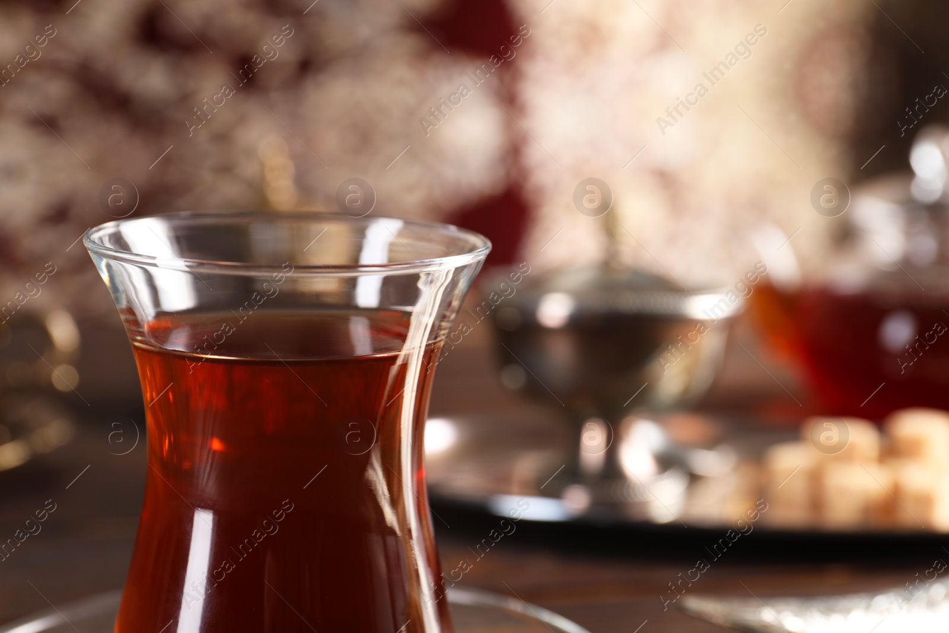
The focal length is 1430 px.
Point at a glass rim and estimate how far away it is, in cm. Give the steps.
Position in the image: (268, 267)
Edge pixels: (83, 239), (490, 248)
Size in the image = sqrt((490 - 83)**2 + (248 - 239)**2) = 407 px
Real size ~ 5.5 cm
Distance = focal length * real size / size in the image = 1430 * 5.5 / 407 = 19.3 cm
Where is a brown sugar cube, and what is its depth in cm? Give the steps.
Position in the image: (790, 484)
Edge pixels: (789, 442), (790, 527)
Size in the image = sqrt((790 - 789)**2 + (527 - 442)**2) = 85 px
Real size ~ 1.9 cm
Distance = focal length * real size / size in the image = 1430 * 1.9 / 85 = 32.0 cm
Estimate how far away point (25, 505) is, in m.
0.30
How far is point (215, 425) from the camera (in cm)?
19.4
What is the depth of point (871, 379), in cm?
38.6
